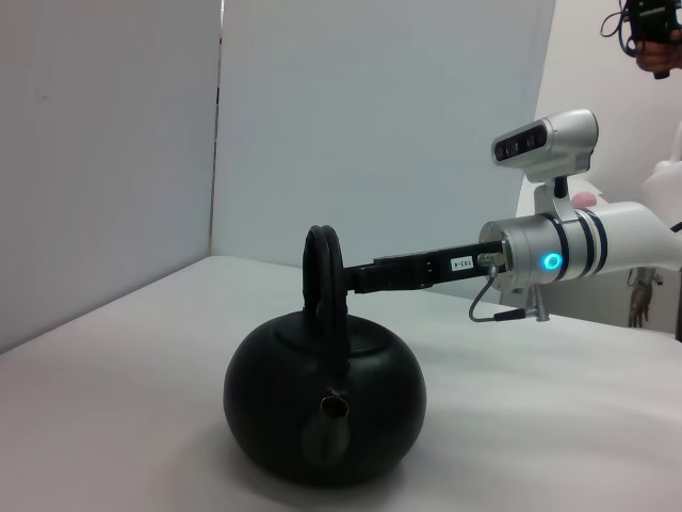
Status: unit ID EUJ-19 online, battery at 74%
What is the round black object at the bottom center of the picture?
A teapot or kettle
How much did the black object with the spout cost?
Can't tell from the photo
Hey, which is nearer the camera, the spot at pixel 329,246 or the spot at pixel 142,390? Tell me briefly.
That's the spot at pixel 329,246.
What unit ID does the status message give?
EUJ-19
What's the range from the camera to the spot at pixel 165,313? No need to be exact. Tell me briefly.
Close to 26 in.
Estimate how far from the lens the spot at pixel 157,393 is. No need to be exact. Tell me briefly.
Somewhere near 20 in.
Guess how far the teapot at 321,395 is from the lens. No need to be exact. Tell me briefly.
Roughly 14 in from the viewpoint.
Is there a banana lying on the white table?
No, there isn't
